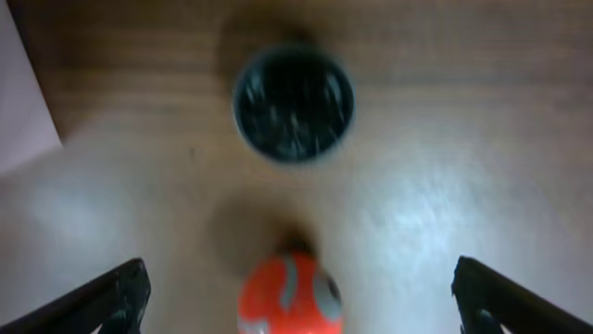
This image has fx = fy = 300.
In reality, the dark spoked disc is 4.9 centimeters wide.
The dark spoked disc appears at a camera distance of 12.5 centimeters.
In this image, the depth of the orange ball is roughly 14.4 centimeters.
